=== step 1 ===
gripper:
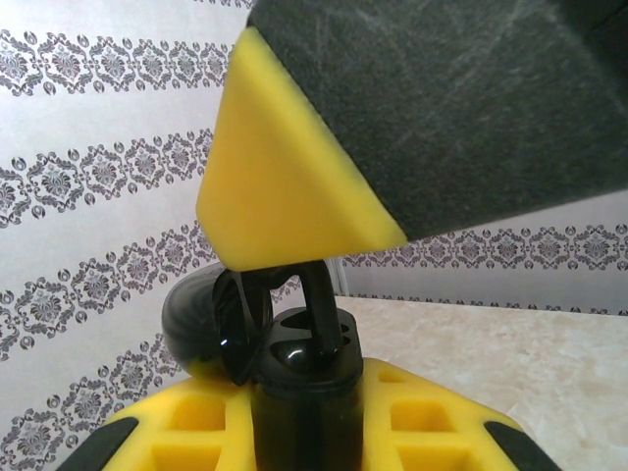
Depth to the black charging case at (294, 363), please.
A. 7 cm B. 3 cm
A. 7 cm

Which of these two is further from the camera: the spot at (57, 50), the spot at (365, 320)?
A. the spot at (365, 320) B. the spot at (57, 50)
A. the spot at (365, 320)

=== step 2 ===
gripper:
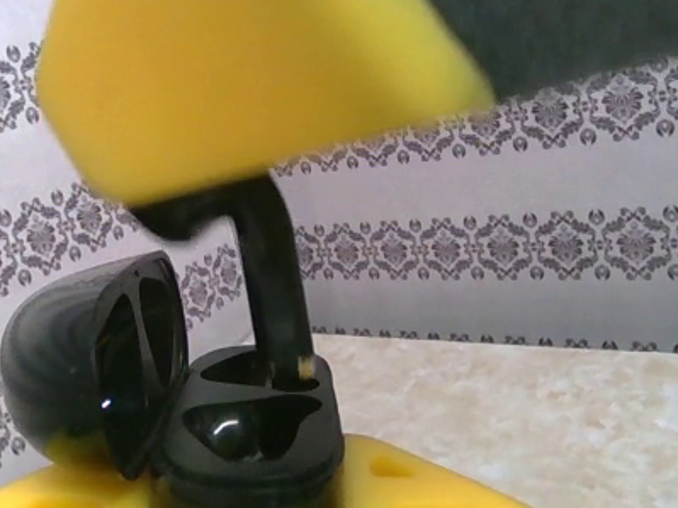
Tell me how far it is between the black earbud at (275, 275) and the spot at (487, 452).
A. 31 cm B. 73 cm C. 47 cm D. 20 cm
C. 47 cm

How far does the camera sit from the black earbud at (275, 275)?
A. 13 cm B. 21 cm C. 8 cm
C. 8 cm

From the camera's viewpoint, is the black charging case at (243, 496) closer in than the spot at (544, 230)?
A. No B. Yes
B. Yes

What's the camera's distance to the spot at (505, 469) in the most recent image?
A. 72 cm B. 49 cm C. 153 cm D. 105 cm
B. 49 cm

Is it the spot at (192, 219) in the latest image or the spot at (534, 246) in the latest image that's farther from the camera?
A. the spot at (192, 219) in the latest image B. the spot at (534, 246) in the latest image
B. the spot at (534, 246) in the latest image

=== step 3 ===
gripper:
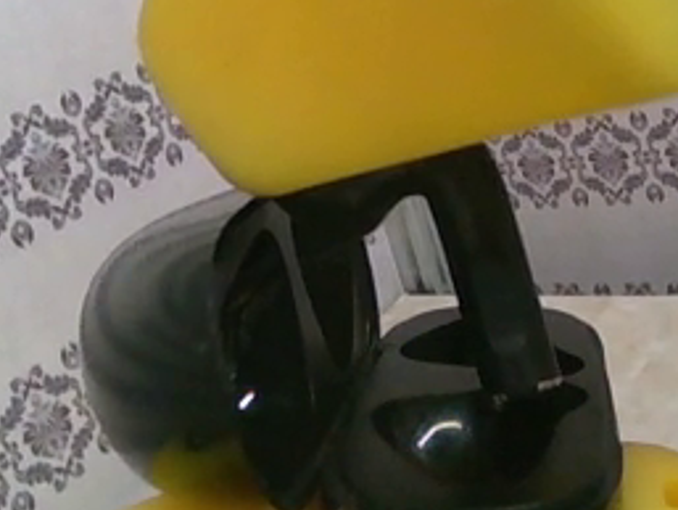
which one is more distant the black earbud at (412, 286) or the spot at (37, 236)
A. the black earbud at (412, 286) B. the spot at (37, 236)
A. the black earbud at (412, 286)

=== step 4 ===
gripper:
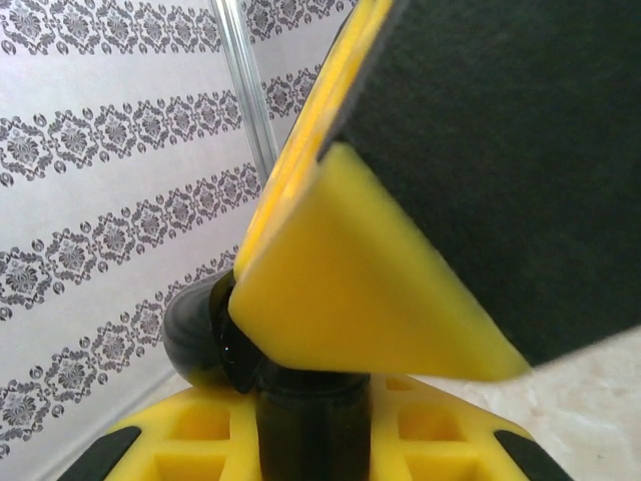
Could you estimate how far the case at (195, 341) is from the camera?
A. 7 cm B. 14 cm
A. 7 cm

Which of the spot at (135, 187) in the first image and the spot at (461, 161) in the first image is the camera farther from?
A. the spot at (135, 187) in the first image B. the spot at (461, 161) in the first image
A. the spot at (135, 187) in the first image

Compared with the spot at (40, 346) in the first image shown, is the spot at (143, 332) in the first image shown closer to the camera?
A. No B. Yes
A. No

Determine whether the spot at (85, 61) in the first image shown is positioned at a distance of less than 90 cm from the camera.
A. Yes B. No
A. Yes

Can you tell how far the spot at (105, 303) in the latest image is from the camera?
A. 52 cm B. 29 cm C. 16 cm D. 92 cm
A. 52 cm

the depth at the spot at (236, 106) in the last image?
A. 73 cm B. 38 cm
A. 73 cm

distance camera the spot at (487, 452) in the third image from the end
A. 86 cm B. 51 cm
B. 51 cm

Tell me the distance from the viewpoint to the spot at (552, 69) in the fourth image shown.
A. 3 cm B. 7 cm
A. 3 cm

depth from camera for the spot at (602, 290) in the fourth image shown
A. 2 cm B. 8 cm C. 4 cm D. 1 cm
C. 4 cm

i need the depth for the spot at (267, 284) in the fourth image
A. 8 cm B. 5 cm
B. 5 cm

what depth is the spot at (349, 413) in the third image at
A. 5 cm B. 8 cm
B. 8 cm

